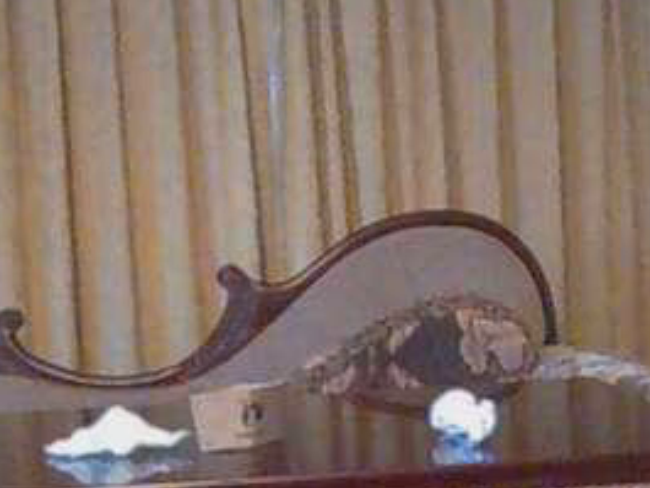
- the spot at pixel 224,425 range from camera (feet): 3.0
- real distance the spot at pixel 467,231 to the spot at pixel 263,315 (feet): 1.8
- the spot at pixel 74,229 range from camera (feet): 9.6
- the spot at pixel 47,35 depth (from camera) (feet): 9.6
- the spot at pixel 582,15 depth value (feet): 9.9
